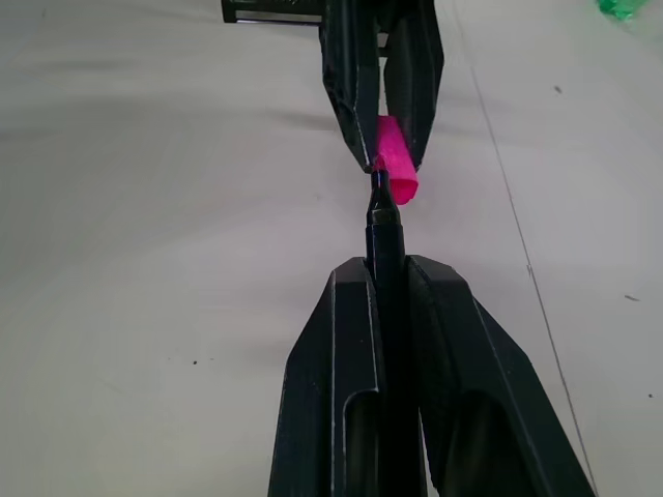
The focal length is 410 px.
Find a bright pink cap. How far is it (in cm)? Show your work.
Position in the image: (395, 157)
Endpoints: (378, 119), (407, 201)
Size in pixels = √((407 − 378)² + (201 − 119)²) = 87 px
Real size ≈ 2.6 cm
Depth = focal length × real size / size in pixels = 410 × 2.6 / 87 = 12.3 cm
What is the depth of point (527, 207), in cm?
28.8
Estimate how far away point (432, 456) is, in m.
0.066
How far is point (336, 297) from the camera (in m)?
0.075
